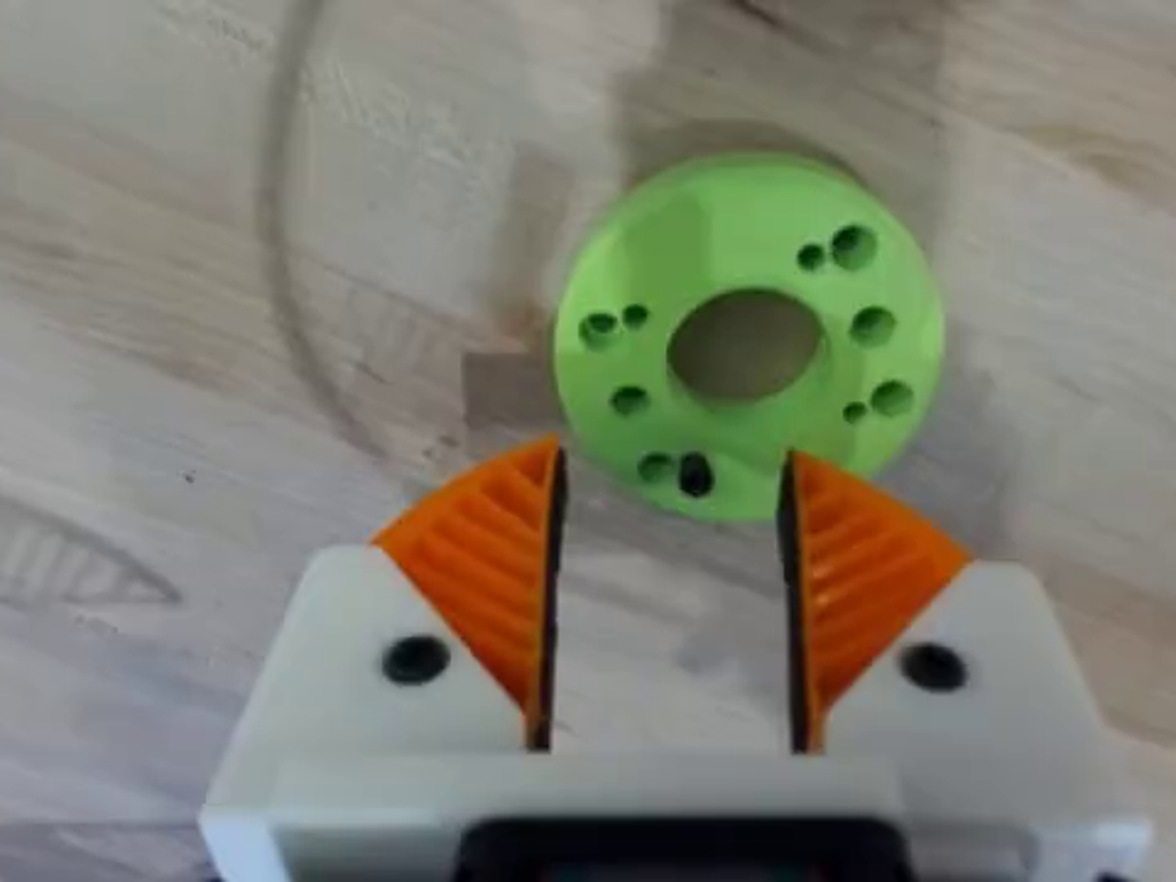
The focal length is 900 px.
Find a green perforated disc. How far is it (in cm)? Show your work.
Pixel: (753, 221)
Edges: (566, 408), (922, 256)
Span in the image = √((922 − 566)² + (408 − 256)²) = 387 px
Physical span ≈ 8.7 cm
Distance = focal length × physical span ÷ span in the image = 900 × 8.7 ÷ 387 = 20.2 cm
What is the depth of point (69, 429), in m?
0.239
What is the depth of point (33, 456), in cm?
24.3
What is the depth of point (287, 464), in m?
0.243
